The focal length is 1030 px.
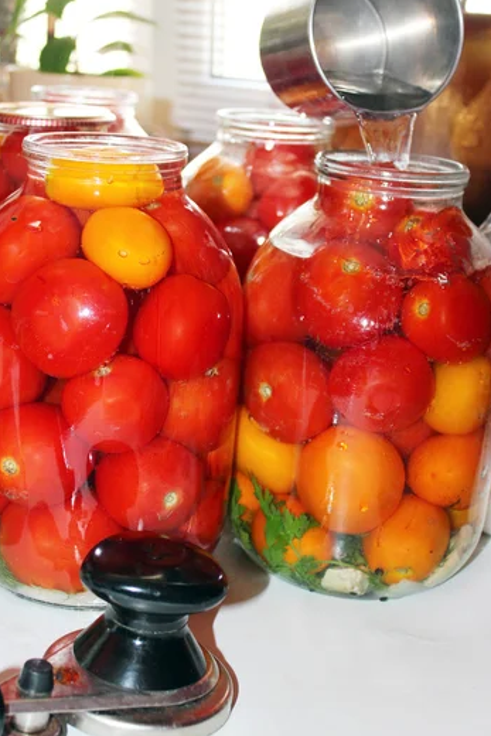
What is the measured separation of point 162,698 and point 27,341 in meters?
0.21

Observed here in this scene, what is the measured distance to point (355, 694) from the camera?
60 cm

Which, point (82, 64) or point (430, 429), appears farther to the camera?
point (82, 64)

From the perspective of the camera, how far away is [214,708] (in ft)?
1.84

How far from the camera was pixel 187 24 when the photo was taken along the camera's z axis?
2325 millimetres

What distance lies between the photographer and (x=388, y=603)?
0.71 meters

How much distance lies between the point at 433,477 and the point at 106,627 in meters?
0.24

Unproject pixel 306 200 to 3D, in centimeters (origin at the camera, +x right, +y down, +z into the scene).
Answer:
(5, -14, 84)

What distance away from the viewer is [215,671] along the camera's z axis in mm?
586

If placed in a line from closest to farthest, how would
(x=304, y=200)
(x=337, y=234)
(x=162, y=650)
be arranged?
1. (x=162, y=650)
2. (x=337, y=234)
3. (x=304, y=200)

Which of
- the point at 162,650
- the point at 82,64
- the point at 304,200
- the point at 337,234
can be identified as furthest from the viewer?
the point at 82,64

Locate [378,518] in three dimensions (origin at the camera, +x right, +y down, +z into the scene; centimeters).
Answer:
(9, 10, 67)

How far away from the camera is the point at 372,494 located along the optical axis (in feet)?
2.17

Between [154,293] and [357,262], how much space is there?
0.13 meters

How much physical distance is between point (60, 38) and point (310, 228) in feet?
3.93

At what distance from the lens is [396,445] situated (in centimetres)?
67

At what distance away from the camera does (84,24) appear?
80.3 inches

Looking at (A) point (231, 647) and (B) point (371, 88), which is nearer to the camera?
(A) point (231, 647)

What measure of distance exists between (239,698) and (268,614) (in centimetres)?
10

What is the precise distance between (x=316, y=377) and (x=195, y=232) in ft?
0.40

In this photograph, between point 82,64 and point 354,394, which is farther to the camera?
point 82,64

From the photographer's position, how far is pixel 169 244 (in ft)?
2.03

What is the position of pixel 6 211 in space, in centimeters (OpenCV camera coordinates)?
(-15, -10, 64)
